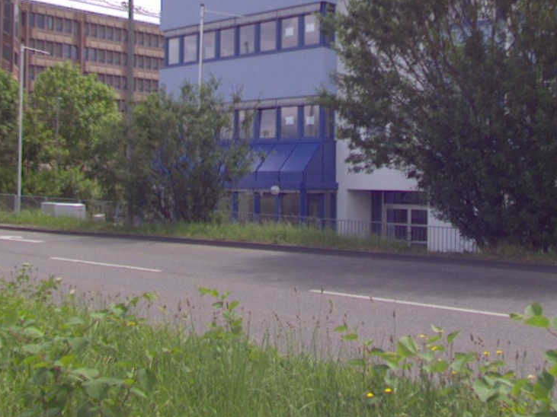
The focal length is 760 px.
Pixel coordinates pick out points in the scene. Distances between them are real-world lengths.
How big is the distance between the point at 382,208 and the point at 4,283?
72.4ft

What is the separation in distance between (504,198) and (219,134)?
7.20 metres

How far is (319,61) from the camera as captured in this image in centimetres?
2983

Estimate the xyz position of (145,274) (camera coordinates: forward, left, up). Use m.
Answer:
(11.94, 2.05, -0.98)

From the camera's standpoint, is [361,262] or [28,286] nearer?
[28,286]

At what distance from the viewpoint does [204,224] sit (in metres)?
19.0

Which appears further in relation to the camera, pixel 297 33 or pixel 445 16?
pixel 297 33

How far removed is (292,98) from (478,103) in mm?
19513

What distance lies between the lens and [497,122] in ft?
37.7

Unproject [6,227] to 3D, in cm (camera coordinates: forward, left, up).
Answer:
(1654, 584, -38)

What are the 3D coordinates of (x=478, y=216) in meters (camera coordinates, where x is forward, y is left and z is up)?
(12.28, -3.24, -0.12)

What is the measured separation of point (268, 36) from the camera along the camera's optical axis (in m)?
34.8

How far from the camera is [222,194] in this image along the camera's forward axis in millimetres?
18544

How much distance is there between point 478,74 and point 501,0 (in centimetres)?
139

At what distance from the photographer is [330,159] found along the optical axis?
30262 mm

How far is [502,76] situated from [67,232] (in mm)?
12313

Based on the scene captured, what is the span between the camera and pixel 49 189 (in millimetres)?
39178

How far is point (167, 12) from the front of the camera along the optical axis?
36.1 metres

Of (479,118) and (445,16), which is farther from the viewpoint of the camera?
(445,16)

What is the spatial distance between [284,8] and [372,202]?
8630mm

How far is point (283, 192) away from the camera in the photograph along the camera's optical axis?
2962 cm

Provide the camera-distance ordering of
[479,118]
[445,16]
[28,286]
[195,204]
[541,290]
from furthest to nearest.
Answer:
[195,204], [445,16], [479,118], [28,286], [541,290]

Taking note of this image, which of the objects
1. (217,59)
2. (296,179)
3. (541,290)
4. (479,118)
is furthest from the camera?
(217,59)
